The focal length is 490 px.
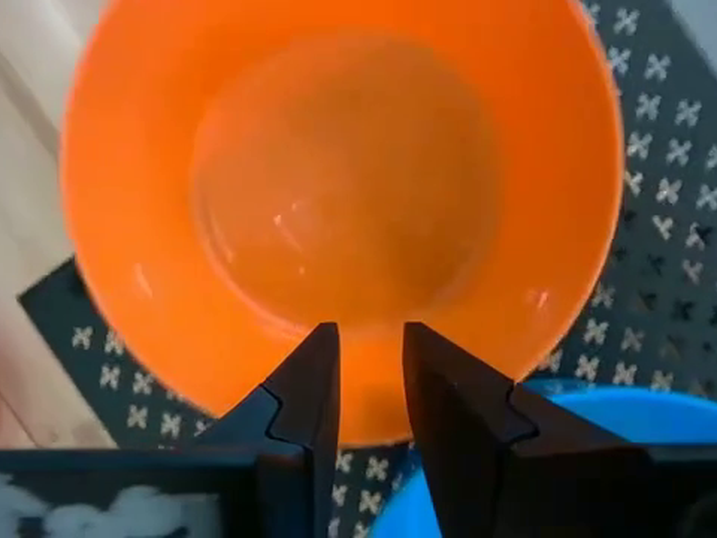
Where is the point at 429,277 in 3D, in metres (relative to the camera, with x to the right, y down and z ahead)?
(0.020, 0.002, 0.138)

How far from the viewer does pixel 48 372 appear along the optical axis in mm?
293

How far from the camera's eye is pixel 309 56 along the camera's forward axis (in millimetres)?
128

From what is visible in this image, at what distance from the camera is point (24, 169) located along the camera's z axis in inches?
11.22

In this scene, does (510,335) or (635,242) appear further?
(635,242)

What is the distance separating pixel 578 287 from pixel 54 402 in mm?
314

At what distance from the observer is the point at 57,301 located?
153mm

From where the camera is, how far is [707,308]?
14.7cm

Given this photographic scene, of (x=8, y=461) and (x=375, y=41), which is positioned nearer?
(x=8, y=461)

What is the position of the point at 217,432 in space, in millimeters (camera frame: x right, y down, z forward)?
(-18, 21, 60)

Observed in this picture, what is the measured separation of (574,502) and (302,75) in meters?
0.117

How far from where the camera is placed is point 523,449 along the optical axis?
58 mm

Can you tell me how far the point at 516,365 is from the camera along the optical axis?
4.31 inches

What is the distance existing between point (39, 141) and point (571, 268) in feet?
1.008

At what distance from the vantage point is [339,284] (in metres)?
0.141

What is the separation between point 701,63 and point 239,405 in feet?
0.515

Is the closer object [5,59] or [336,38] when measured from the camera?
[336,38]

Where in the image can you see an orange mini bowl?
(338, 208)
